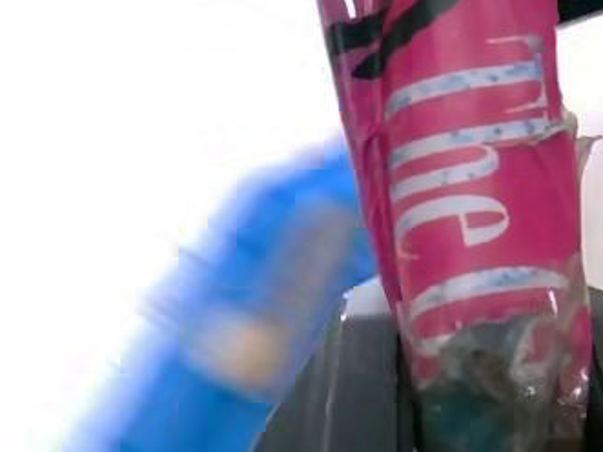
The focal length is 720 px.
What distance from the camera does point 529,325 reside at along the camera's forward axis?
58mm

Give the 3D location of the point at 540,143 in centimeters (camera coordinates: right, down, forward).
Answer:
(2.0, -0.7, 6.0)

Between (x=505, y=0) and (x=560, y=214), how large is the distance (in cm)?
1.9

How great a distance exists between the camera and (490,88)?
59 mm

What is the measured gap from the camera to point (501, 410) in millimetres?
59

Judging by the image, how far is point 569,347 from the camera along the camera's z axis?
59 mm

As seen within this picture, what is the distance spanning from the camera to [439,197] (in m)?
0.060

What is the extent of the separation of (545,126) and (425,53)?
0.012 meters

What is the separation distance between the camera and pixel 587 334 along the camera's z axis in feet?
0.201

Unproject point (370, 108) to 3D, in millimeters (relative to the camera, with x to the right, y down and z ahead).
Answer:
(6, -11, 65)

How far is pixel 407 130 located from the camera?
2.43 inches

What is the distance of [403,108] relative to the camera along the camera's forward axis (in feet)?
0.203

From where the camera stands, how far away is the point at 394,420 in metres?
0.061

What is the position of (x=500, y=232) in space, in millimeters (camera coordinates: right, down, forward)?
(17, 1, 59)

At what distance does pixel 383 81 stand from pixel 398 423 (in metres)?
0.030
